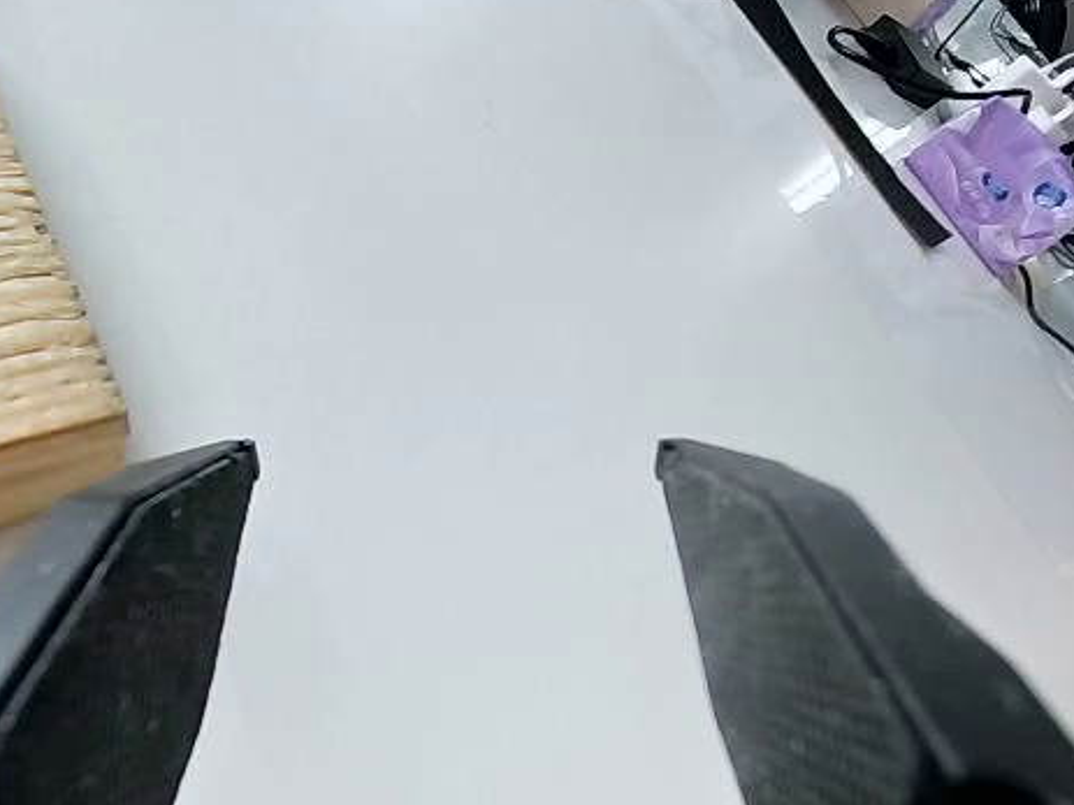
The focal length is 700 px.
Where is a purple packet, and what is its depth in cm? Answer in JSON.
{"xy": [1010, 191], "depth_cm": 51.0}
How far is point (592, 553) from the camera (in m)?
0.202
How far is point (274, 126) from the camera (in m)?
0.211
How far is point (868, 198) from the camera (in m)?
0.462
